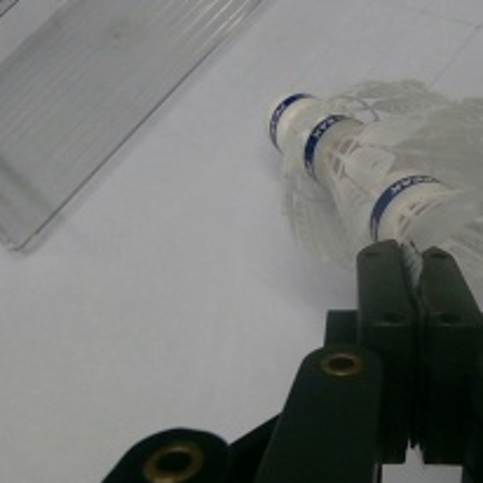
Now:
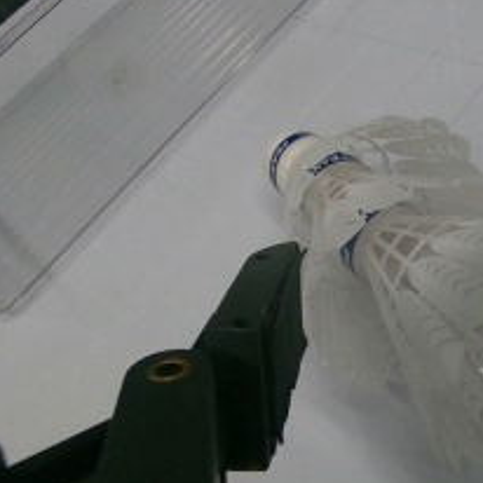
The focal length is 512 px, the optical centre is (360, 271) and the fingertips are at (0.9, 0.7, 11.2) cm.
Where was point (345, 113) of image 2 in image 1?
[338, 70]
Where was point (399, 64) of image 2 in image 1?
[390, 21]
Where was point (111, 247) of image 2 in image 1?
[118, 191]
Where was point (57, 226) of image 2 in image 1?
[65, 171]
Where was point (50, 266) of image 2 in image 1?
[60, 208]
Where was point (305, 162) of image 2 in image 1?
[303, 126]
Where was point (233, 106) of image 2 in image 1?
[231, 61]
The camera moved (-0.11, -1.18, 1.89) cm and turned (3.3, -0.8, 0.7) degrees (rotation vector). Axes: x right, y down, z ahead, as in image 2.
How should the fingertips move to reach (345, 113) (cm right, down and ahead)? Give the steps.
Match in image 1: (338, 70)
Lens distortion: small, but the point shifts too little to triangulate reliably
Depth by eye: about 21.6 cm
Right of the camera = (x - centre x) * depth / focal length = (345 - 360) * 21.6 / 512 = -0.6 cm
Down from the camera = (y - centre y) * depth / focal length = (113 - 271) * 21.6 / 512 = -6.7 cm
From the fingertips = (right, down, depth) - fingertips = (-0.6, -6.7, 21.6) - (0.9, 0.7, 11.2) = (-1.5, -7.4, 10.4) cm
Would the fingertips close on that exact spot? no
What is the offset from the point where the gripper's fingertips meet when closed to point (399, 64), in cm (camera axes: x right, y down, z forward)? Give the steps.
Match in image 1: (390, 21)
Lens distortion: small
Without the rotation = (390, 21) rotated by (-3.3, 0.8, -0.7) degrees = (394, 56)
Shift in y = 56 - 64 = -8 px, too small to triangulate
Depth by eye: about 22.0 cm
Right of the camera = (x - centre x) * depth / focal length = (399 - 360) * 22.0 / 512 = 1.7 cm
Down from the camera = (y - centre y) * depth / focal length = (64 - 271) * 22.0 / 512 = -8.9 cm
From the fingertips = (right, down, depth) - fingertips = (1.7, -8.9, 22.0) - (0.9, 0.7, 11.2) = (0.8, -9.6, 10.8) cm
Would the fingertips close on that exact spot? no
